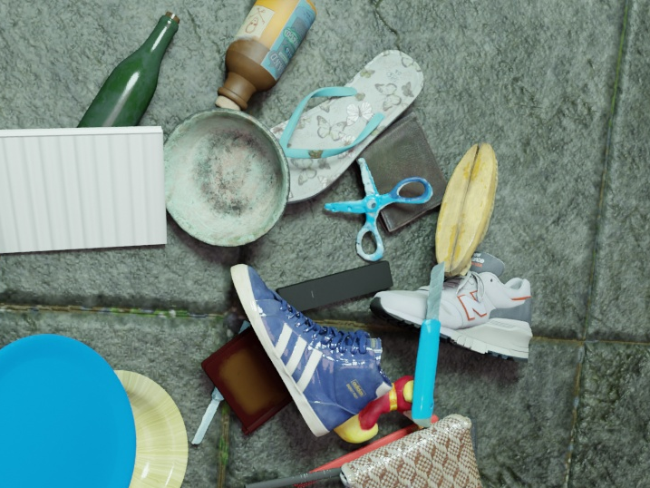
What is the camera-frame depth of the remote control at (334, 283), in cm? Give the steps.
Edges: (285, 300), (391, 271)
Real size across the line of sight ~ 13.9 cm
Size in pixels = sqrt((391 - 285)**2 + (300 - 271)**2) = 110 px
Focal length ~ 830 px
Distance = focal length * real size / size in pixels = 830 * 13.9 / 110 = 104.9 cm
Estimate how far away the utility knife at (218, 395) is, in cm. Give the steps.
Edges: (249, 323), (196, 445)
Real size across the line of sight ~ 16.5 cm
Size in pixels = sqrt((249 - 196)**2 + (445 - 323)**2) = 133 px
Distance = focal length * real size / size in pixels = 830 * 16.5 / 133 = 103.0 cm
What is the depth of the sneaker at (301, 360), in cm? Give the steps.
Edges: (242, 263), (337, 428)
Real size across the line of sight ~ 22.7 cm
Size in pixels = sqrt((337 - 242)**2 + (428 - 263)**2) = 190 px
Distance = focal length * real size / size in pixels = 830 * 22.7 / 190 = 99.2 cm
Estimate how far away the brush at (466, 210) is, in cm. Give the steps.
Edges: (485, 143), (447, 277)
Real size across the line of sight ~ 17.5 cm
Size in pixels = sqrt((485 - 447)**2 + (277 - 143)**2) = 139 px
Distance = focal length * real size / size in pixels = 830 * 17.5 / 139 = 104.5 cm
